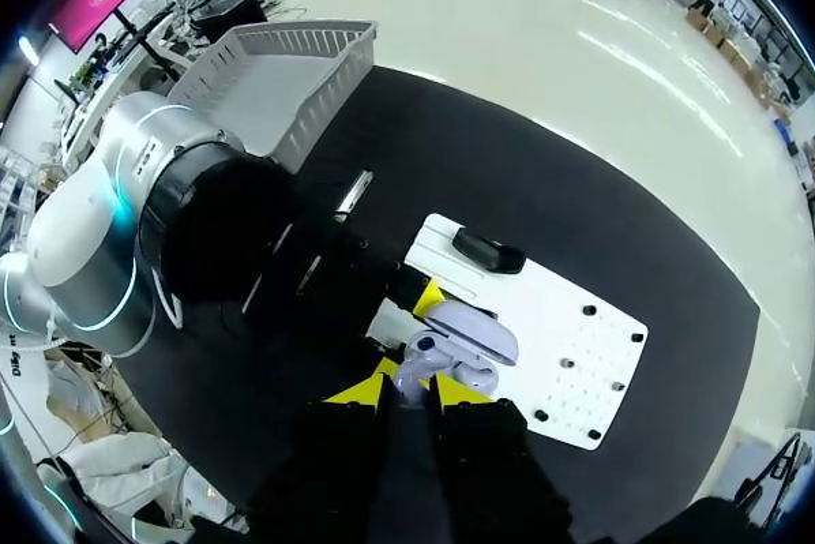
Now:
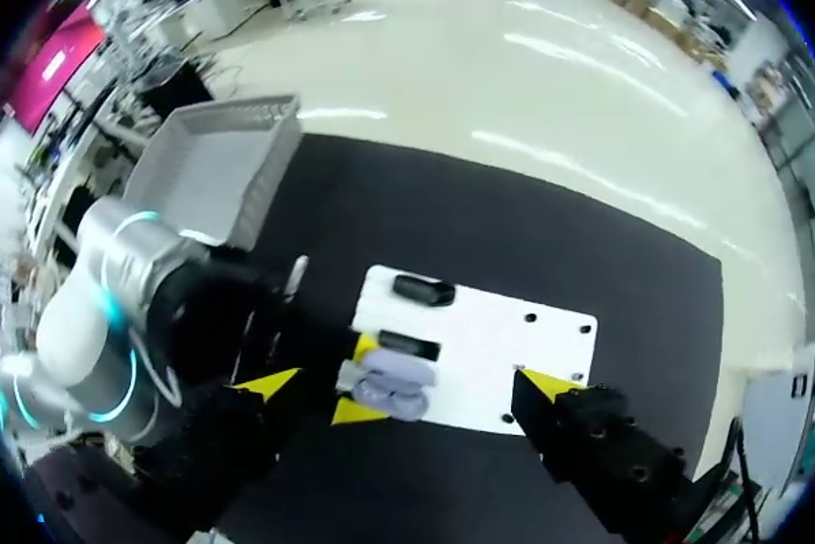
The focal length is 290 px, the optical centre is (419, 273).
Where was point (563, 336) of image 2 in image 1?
[615, 339]
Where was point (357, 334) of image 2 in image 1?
[425, 278]
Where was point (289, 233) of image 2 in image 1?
[341, 163]
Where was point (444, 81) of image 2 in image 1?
[514, 60]
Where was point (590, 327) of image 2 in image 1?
[642, 337]
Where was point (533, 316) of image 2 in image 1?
[592, 310]
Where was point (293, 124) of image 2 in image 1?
[366, 51]
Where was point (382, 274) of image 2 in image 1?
[441, 225]
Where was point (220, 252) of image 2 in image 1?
[256, 171]
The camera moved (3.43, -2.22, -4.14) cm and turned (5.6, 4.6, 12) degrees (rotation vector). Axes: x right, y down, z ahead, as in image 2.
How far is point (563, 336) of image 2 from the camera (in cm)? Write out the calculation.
Same point in image 1: (615, 339)
Lens distortion: too large to triangulate
Depth ≈ 31.3 cm
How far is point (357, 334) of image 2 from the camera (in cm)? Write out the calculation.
Same point in image 1: (425, 278)
Lens distortion: small
Without the rotation = (425, 278) rotated by (-5.6, -4.6, -12) degrees = (406, 307)
Parallax in x = 406 − 357 = 49 px
Pixels from centre = 406 − 419 = -13 px
Depth = (focal length × move right − pixels from centre × move ahead) / parallax = (290 × 3.43 − (-13) × (-4.14)) / 49 = (994.7 − 53.82) / 49 = 940.88 / 49 = 19.2 cm
